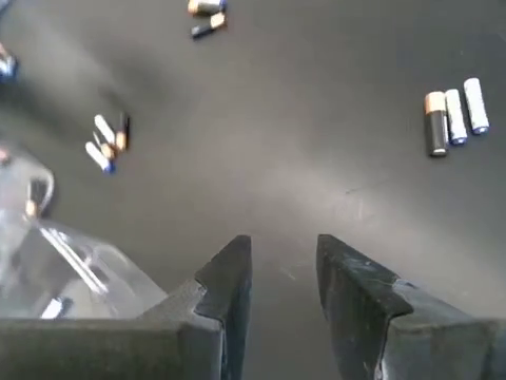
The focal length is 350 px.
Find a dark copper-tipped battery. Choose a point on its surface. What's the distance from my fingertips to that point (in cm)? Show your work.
Where the fingertips would meet: at (282, 251), depth ≈ 10.9 cm
Dark copper-tipped battery: at (435, 99), depth ≈ 26.3 cm
Forward = object depth - fingertip depth = 26.3 - 10.9 = 15.4 cm
Right of the fingertips ≈ 13.4 cm
Down from the fingertips ≈ -9.0 cm
Total distance = √(forward² + right² + down²) = √(15.4² + 13.4² + (-9.0)²) = 22.3 cm
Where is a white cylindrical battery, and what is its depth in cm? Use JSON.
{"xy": [93, 151], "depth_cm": 38.2}
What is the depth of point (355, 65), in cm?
30.9
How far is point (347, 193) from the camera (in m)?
0.28
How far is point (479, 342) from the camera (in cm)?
3.9
